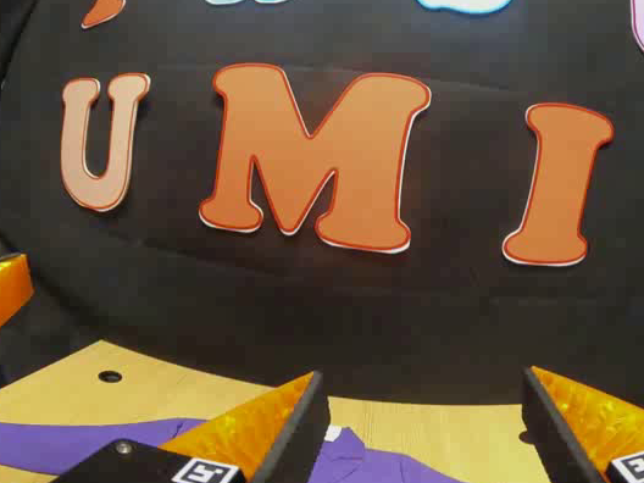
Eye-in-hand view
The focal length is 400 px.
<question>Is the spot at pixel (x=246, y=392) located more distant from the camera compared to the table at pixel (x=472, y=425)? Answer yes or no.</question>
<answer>yes</answer>
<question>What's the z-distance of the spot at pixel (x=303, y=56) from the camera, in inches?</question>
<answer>22.5 inches</answer>
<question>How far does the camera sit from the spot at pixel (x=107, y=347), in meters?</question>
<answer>0.831 meters</answer>
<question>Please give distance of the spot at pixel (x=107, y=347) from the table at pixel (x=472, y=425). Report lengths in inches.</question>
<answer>33.1 inches</answer>
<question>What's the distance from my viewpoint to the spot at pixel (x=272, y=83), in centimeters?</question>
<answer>58.5 centimeters</answer>
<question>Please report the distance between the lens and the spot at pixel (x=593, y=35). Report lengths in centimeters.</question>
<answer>45.8 centimeters</answer>
